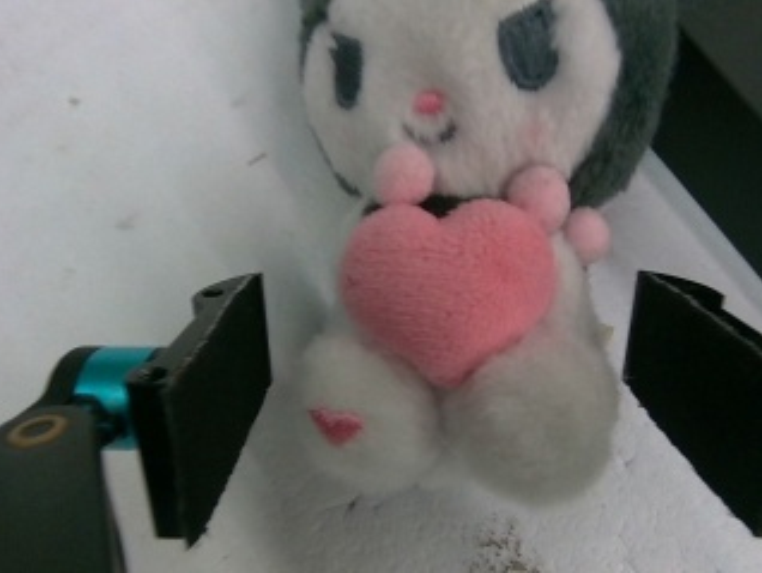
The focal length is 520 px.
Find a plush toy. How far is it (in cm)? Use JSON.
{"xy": [482, 99], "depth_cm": 7.3}
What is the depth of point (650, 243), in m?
0.125
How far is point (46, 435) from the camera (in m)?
0.055
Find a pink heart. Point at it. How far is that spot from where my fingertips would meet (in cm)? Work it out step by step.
Where the fingertips would meet: at (434, 314), depth ~ 11.2 cm
Pink heart: at (446, 279), depth ~ 6.7 cm
Forward = object depth - fingertip depth = 6.7 - 11.2 = -4.5 cm
Right of the fingertips ~ -0.2 cm
Down from the fingertips ~ -0.7 cm
Straight-line distance = sqrt(forward**2 + right**2 + down**2) = sqrt((-4.5)**2 + (-0.2)**2 + (-0.7)**2) = 4.6 cm
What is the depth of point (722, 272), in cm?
12.5
